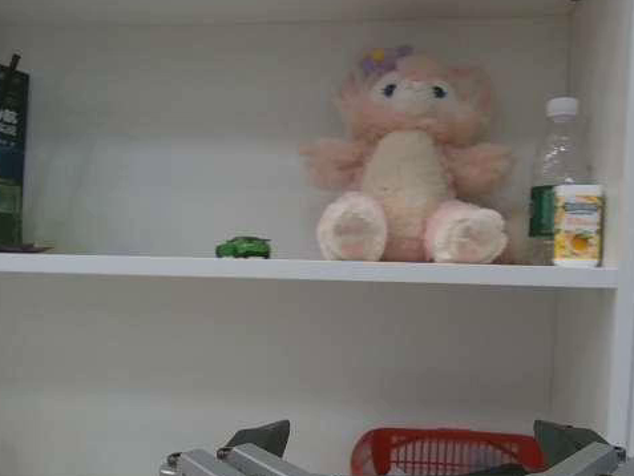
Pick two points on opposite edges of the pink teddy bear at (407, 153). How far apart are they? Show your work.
Actual size ≈ 24.0 cm
Edge pixels: (303, 151), (510, 156)
Size in the image = √((510 - 303)² + (156 - 151)²) = 207 px
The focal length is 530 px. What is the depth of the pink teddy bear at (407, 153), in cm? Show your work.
Distance from the camera = focal length · actual size / size in the image = 530 · 24.0 / 207 = 61.4 cm
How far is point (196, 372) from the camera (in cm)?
76.4
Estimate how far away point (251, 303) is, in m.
0.746
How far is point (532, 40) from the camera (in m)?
0.674
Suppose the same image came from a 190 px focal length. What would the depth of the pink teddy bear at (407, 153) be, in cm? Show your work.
Distance from the camera = focal length · actual size / size in the image = 190 · 24.0 / 207 = 22.0 cm
